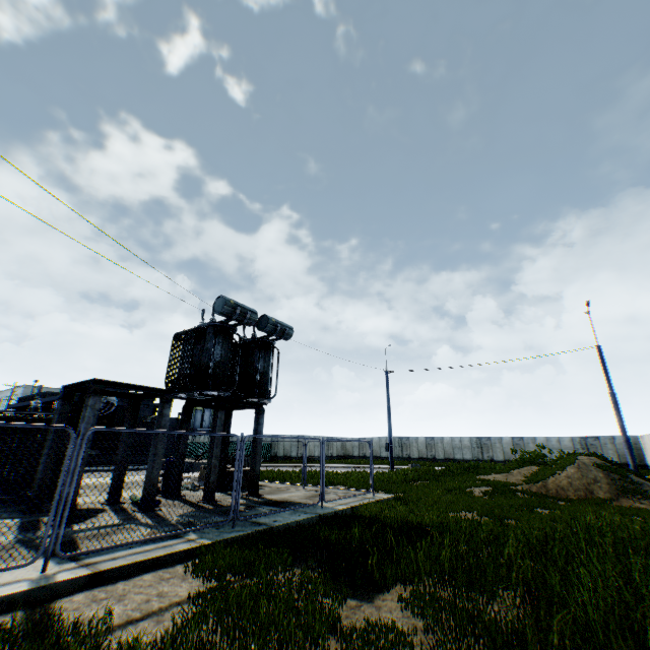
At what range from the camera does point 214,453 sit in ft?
39.4

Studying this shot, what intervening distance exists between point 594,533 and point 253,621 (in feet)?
26.7

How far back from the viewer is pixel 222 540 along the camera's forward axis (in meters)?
7.02

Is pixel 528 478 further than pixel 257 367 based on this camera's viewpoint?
Yes

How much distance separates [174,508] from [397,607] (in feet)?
27.8

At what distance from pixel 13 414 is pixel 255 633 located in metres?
13.1

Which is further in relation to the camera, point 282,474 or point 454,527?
point 282,474

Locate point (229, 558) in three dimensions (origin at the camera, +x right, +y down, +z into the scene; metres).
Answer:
(-1.77, 4.29, 5.98)

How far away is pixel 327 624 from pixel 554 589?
122 inches

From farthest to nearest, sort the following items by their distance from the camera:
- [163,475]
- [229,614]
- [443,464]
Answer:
[443,464] → [163,475] → [229,614]

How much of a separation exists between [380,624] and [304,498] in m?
9.51

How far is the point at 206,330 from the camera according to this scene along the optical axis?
13.5 metres

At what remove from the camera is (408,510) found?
33.0 ft

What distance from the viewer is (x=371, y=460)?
14.0 m

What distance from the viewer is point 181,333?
1366 cm

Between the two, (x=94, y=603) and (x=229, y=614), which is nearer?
(x=229, y=614)

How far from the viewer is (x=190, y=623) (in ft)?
12.4

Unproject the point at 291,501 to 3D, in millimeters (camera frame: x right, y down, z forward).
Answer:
(-1219, 6506, 12000)

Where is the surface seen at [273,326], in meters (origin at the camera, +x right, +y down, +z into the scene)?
(-2.34, 0.07, 14.82)

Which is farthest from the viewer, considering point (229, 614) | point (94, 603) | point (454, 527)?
point (454, 527)

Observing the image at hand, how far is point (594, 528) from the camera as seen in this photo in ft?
26.2

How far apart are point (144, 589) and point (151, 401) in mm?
35862

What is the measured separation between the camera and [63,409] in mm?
10312
